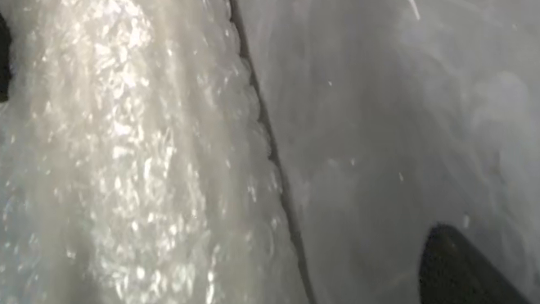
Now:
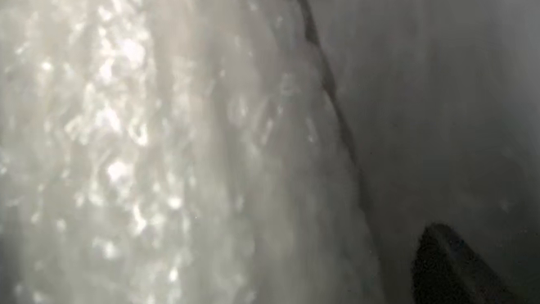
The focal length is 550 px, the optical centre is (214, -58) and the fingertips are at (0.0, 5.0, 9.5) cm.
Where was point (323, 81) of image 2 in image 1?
[251, 79]
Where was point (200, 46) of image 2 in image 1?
[182, 35]
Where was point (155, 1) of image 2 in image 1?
[156, 8]
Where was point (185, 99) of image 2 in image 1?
[173, 65]
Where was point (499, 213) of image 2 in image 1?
[350, 167]
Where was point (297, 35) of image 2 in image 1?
[236, 48]
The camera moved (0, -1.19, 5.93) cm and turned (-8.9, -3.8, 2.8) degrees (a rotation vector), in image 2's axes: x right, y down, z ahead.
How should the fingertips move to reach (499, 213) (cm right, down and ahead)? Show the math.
Match in image 1: (350, 167)
Lens distortion: small
Corrected for the turn = (350, 167) rotated by (8.9, 3.8, -2.8) degrees = (390, 68)
Parallax in y = 68 - 213 = -145 px
Pixels from centre = 68 - (-58) = 126 px
Depth = (focal length · move down - pixels from centre · move ahead) / parallax = (550 · (-1.19) - 126 · 5.93) / (-145) = (-654.5 - 747.18) / (-145) = -1401.68 / (-145) = 9.7 cm
Right of the camera ≈ 5.0 cm
Down from the camera ≈ 4.5 cm
From the fingertips = (right, down, depth) - fingertips = (5.0, 4.5, 9.7) - (0.0, 5.0, 9.5) = (5.0, -0.5, 0.2) cm
Would closing now pinch that exact spot? no
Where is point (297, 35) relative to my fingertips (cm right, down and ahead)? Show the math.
Match in image 1: (236, 48)
Lens distortion: small, but non-square pixels can throw off triangulation
Depth ≈ 11.3 cm
Right of the camera = (x - centre x) · depth / focal length = (297 - 214) · 11.3 / 550 = 1.7 cm
Down from the camera = (y - centre y) · depth / focal length = (35 - (-58)) · 11.3 / 550 = 1.9 cm
From the fingertips = (right, down, depth) - fingertips = (1.7, 1.9, 11.3) - (0.0, 5.0, 9.5) = (1.7, -3.1, 1.8) cm
Would closing now pinch that exact spot? no
